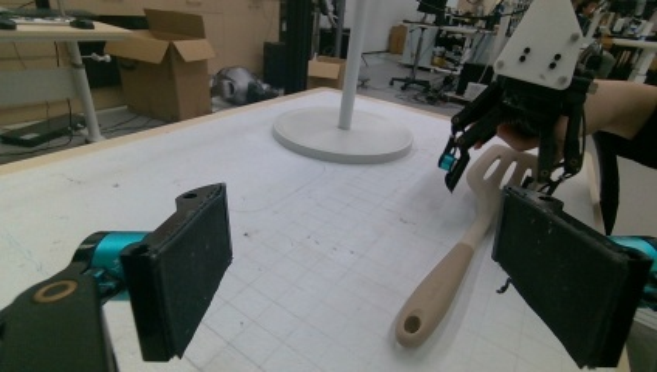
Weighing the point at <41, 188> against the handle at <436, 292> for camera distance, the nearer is the handle at <436, 292>.
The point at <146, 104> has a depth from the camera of 2.232 m.
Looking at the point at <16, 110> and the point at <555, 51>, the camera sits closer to the point at <555, 51>.
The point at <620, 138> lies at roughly 0.363 m from the camera.
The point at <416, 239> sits 0.298 m from the camera.
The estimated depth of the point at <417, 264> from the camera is 0.269 m.
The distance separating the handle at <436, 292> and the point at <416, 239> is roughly 0.079 m.
